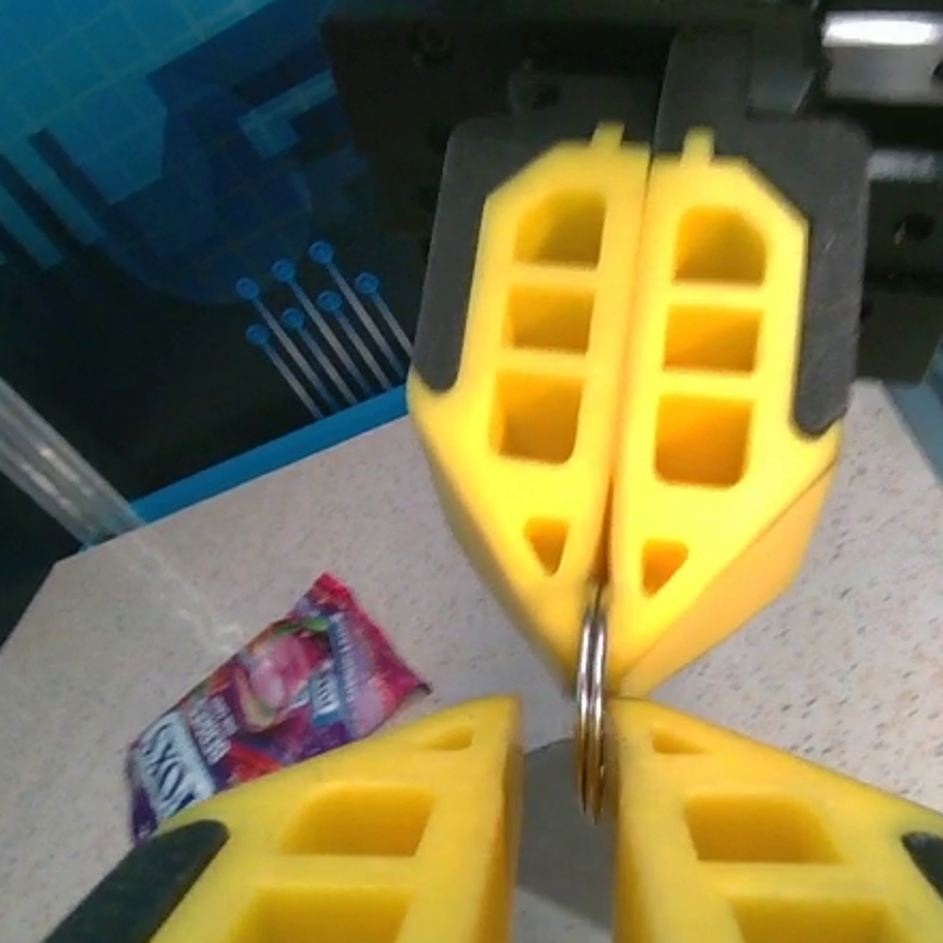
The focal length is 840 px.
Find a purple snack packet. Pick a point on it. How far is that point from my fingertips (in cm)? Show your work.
Where the fingertips would meet: at (562, 745), depth: about 9.3 cm
Purple snack packet: at (321, 676), depth: about 43.0 cm
Ahead = object depth - fingertip depth = 43.0 - 9.3 = 33.7 cm
Right of the fingertips: about -12.0 cm
Down from the fingertips: about 8.9 cm
Distance = sqrt(ahead^2 + right^2 + down^2) = sqrt(33.7^2 + (-12.0)^2 + 8.9^2) = 36.9 cm
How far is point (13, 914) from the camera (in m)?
0.442
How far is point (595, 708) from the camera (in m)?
0.085
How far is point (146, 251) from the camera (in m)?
0.661
